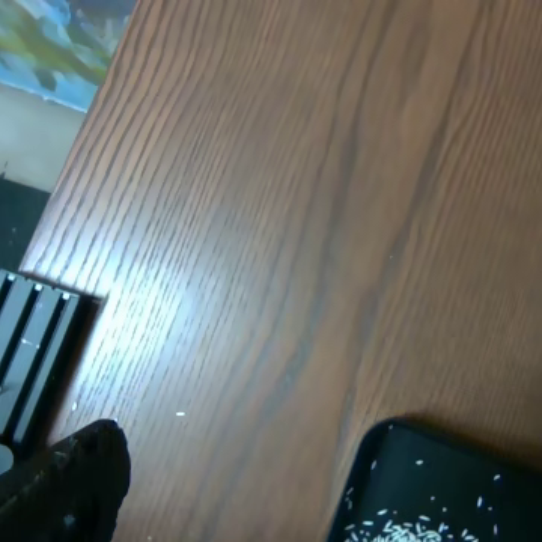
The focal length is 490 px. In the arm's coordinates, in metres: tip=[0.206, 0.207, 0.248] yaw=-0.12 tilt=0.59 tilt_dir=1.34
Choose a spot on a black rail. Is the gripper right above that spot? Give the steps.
Black rail: at (11, 362)
Spot straight below the gripper: (309, 364)
Error right in the image ~ -0.202 m
Error up in the image ~ 0.002 m
Image right, in the arm's axes = (cos(yaw), sin(yaw)) = (cos(-0.12), sin(-0.12)) = (0.993, -0.120)
Image up, in the arm's axes = (-sin(yaw), cos(yaw)) = (0.120, 0.993)
Move = error right * image right + error up * image up = -0.202 * (0.993, -0.120) + 0.002 * (0.120, 0.993) = (-0.200, 0.026) m
Goal = tip + move = (0.206, 0.207) + (-0.200, 0.026) = (0.006, 0.233) m
Distance to move = sqrt((-0.200)**2 + 0.026**2) = 0.202 m
Lined up (within 0.02 m)? 0.202 >= 0.02, so no
